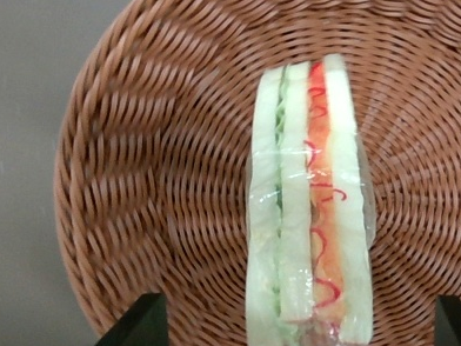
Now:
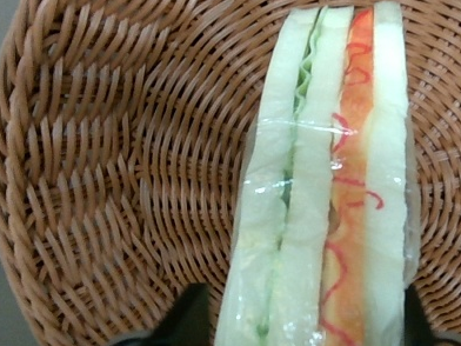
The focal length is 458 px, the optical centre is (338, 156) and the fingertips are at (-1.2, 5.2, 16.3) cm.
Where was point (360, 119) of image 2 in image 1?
[323, 141]
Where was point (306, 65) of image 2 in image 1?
[280, 109]
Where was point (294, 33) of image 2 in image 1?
[268, 88]
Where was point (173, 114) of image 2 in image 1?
[186, 162]
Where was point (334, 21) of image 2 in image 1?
[296, 74]
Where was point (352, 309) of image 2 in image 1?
[333, 265]
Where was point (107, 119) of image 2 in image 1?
[137, 173]
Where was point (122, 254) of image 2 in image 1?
[161, 278]
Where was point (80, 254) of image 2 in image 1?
[130, 280]
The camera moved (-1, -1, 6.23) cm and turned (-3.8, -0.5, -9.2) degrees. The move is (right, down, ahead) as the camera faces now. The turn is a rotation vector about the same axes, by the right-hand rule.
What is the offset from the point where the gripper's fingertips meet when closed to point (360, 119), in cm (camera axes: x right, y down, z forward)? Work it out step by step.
Match in image 1: (323, 141)
Lens distortion: small
Corrected for the turn = (323, 141) rotated by (3.8, 0.5, 9.2) degrees = (332, 109)
Disparity in x = 332 - 360 = -28 px
Pixels from centre = 332 - 338 = -6 px
Depth = (focal length × move right - pixels from centre × move ahead) / disparity = (458 × (-1) - (-6) × 6.23) / (-28) = (-458 - (-37.38)) / (-28) = -420.62 / (-28) = 15.0 cm
Right of the camera = (x - centre x) × depth / focal length = (360 - 338) × 15.0 / 458 = 0.7 cm
Down from the camera = (y - centre y) × depth / focal length = (119 - 156) × 15.0 / 458 = -1.2 cm
Offset = (right, down, depth) - fingertips = (0.7, -1.2, 15.0) - (-1.2, 5.2, 16.3) = (1.9, -6.4, -1.3) cm
Would closing now pinch that exact spot? no
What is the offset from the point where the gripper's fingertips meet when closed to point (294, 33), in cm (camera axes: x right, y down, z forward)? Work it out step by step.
Match in image 1: (268, 88)
Lens distortion: small, but the shift is too small to rely on once the turn is undone
Depth by eye ≈ 17.6 cm
Right of the camera = (x - centre x) × depth / focal length = (294 - 338) × 17.6 / 458 = -1.7 cm
Down from the camera = (y - centre y) × depth / focal length = (33 - 156) × 17.6 / 458 = -4.7 cm
Offset = (right, down, depth) - fingertips = (-1.7, -4.7, 17.6) - (-1.2, 5.2, 16.3) = (-0.5, -9.9, 1.3) cm
Would closing now pinch that exact spot? no
